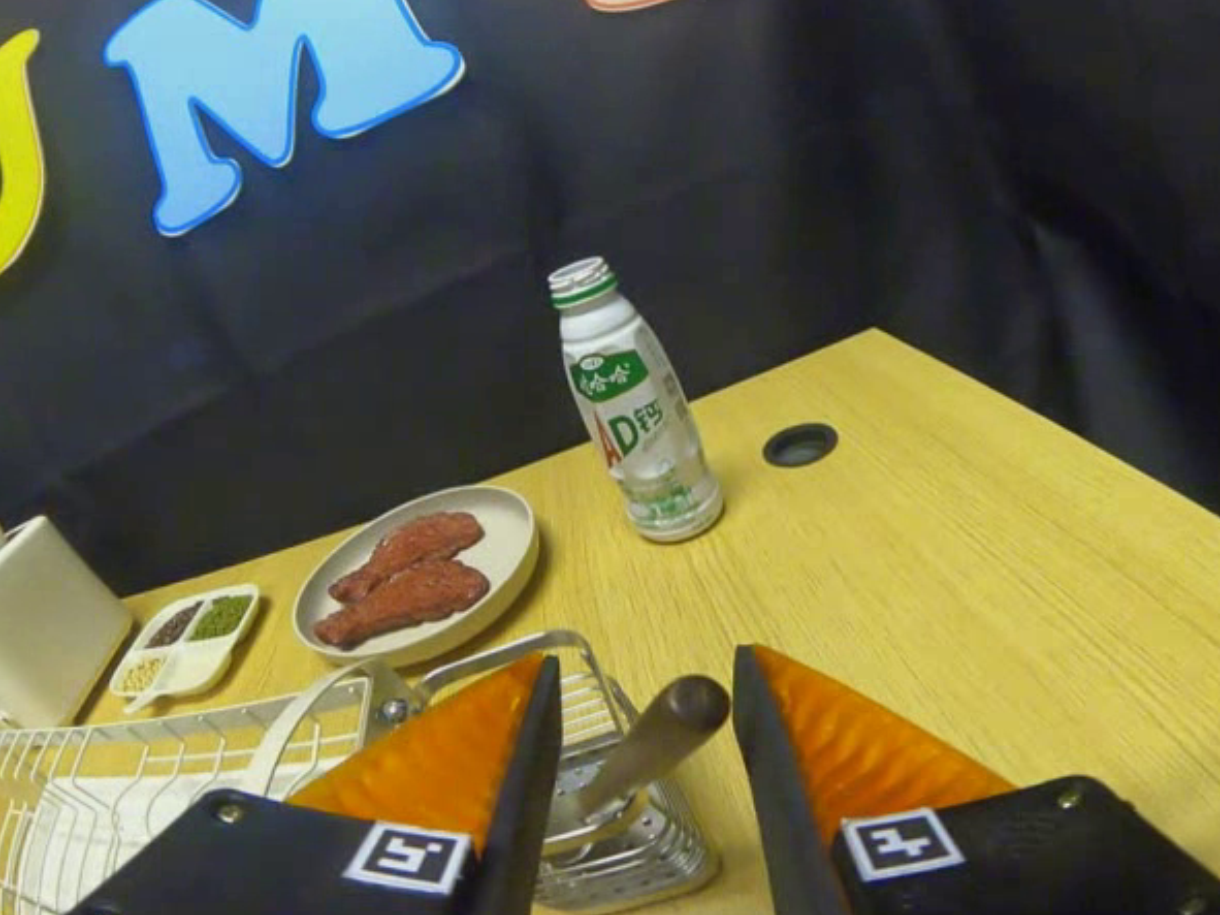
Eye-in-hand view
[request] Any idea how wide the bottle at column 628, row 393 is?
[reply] around 5.7 cm
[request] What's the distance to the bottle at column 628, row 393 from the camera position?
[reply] around 36.4 cm
